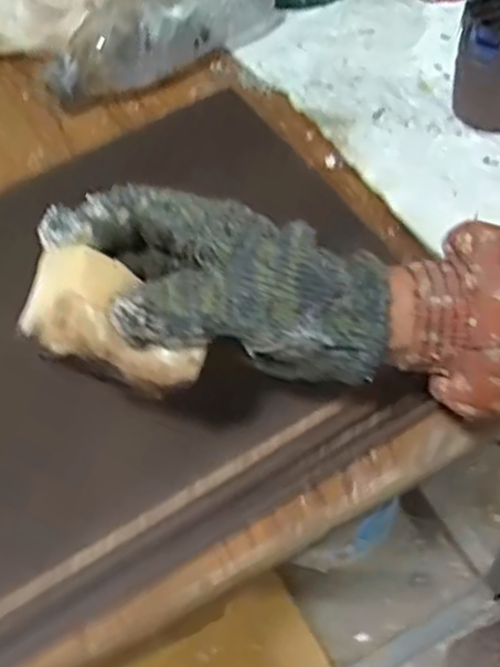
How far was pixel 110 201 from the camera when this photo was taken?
0.338m

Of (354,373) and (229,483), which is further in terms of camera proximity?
(229,483)

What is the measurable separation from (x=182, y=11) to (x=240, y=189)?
147 millimetres

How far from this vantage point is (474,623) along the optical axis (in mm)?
1174

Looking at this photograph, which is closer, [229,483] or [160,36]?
[229,483]

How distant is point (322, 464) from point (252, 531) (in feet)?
0.178

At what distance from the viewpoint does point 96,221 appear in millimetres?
337

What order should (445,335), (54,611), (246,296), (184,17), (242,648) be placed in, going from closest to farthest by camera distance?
(246,296)
(445,335)
(54,611)
(184,17)
(242,648)

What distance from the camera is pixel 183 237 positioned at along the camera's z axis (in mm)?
337

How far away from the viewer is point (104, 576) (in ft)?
1.323

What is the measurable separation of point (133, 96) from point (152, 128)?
8.9 cm

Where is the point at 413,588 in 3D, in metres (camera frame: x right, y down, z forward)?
(0.269, 0.419, 1.252)

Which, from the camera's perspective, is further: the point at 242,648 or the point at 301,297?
the point at 242,648

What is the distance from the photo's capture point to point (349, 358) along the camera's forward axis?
0.341 meters

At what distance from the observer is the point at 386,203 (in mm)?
547

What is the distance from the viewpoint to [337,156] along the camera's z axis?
0.576 m

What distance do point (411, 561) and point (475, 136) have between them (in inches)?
34.09

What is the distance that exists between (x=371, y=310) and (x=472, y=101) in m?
0.298

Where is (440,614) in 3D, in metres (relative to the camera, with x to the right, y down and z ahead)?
(0.301, 0.442, 1.194)

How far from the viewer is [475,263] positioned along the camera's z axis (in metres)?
0.341

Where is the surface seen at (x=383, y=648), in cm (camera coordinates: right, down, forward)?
(21.0, 49.4, 119.2)

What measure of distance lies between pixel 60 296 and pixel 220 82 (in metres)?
0.369

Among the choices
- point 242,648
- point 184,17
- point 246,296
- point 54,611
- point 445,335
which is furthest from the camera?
point 242,648
